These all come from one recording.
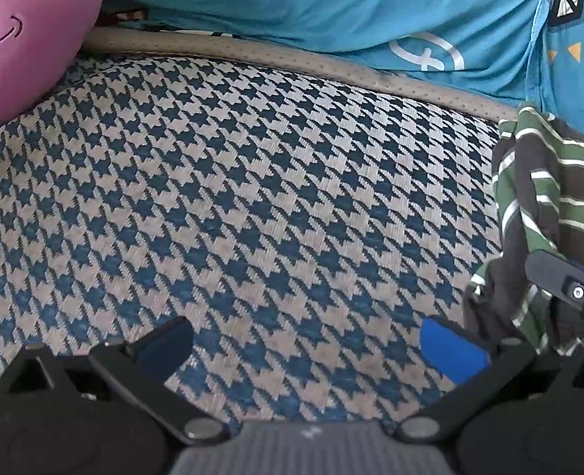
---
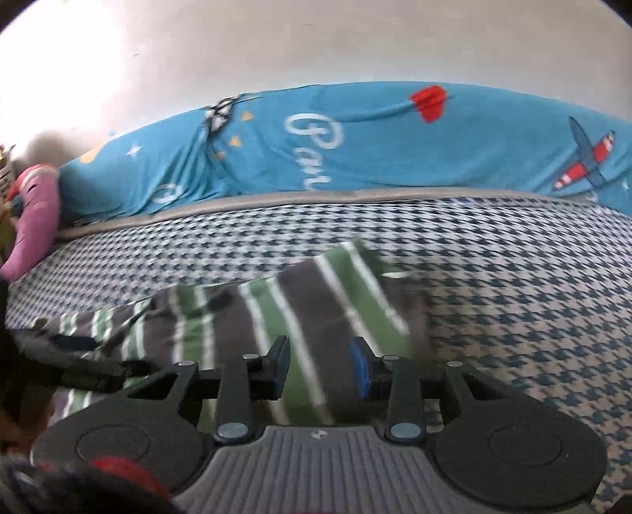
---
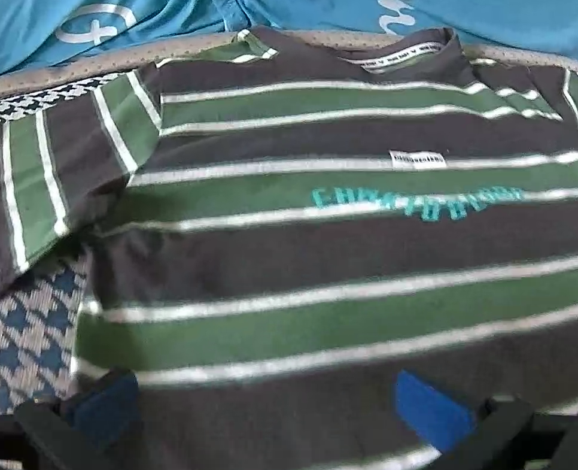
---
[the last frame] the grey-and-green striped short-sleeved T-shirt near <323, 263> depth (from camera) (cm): 22
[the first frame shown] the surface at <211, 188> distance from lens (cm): 23
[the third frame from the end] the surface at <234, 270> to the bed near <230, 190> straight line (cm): 6
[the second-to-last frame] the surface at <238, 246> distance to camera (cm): 35
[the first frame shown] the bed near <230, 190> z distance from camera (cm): 23
